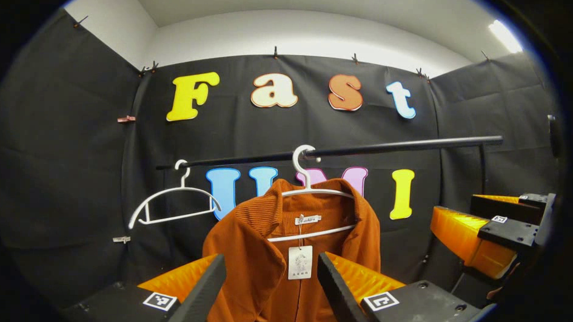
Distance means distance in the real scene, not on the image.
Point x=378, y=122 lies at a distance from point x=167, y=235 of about 1269 millimetres.
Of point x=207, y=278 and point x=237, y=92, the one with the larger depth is point x=237, y=92.
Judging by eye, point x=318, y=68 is 985 millimetres from the camera.
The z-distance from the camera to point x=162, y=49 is 1294 millimetres.
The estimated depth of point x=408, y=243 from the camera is 827 millimetres.
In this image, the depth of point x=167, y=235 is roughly 796 millimetres.
